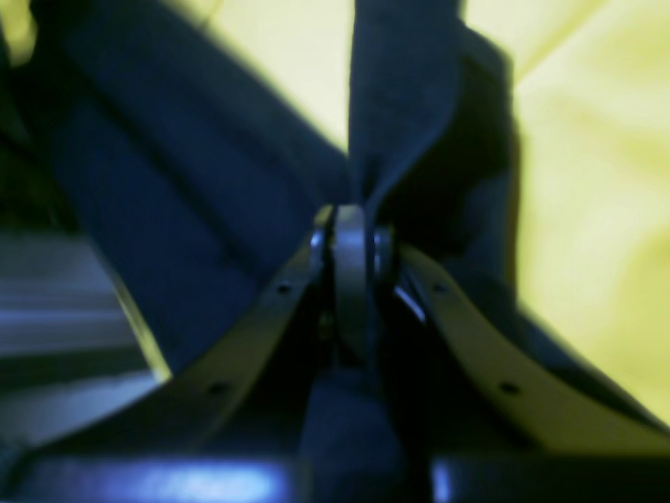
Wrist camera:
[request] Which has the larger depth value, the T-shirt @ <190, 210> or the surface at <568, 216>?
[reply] The T-shirt @ <190, 210>
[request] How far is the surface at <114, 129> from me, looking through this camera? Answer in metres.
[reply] About 0.301 m
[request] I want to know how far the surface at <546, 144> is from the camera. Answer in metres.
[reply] About 0.182 m
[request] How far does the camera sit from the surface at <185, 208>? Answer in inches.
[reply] About 10.2 in
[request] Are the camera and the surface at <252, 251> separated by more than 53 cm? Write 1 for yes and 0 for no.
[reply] 0
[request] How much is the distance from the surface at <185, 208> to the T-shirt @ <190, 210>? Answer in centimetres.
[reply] About 0.5 cm
